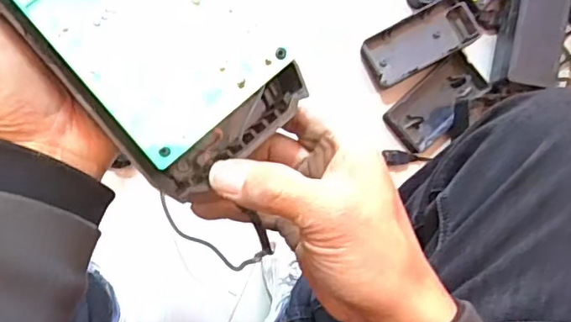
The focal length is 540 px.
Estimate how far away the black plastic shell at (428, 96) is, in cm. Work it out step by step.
Opposite edges: (398, 139), (475, 69)
Real size ≈ 16.4 cm
Apparent size = √((475 − 398)² + (139 − 69)²) = 104 px
Distance from the camera = focal length × real size ÷ apparent size = 540 × 16.4 ÷ 104 = 85.2 cm
